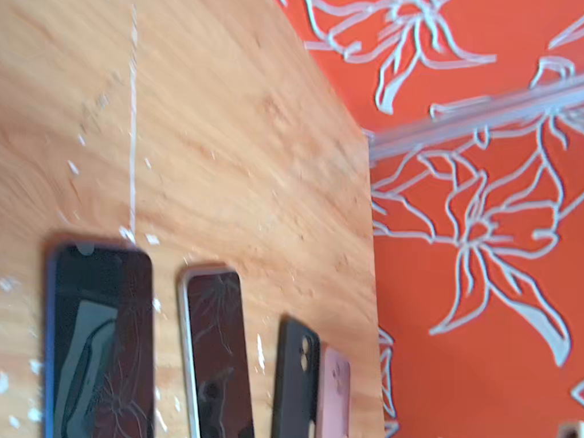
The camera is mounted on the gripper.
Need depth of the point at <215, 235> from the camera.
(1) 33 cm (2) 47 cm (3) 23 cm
1
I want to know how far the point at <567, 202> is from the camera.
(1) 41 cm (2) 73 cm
2
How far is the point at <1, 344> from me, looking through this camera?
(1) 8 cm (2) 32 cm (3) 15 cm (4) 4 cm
3
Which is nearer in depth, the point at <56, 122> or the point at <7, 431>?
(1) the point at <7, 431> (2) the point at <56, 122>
1
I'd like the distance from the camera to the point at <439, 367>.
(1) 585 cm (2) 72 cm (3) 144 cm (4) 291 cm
2
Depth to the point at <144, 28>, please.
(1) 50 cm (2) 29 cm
2
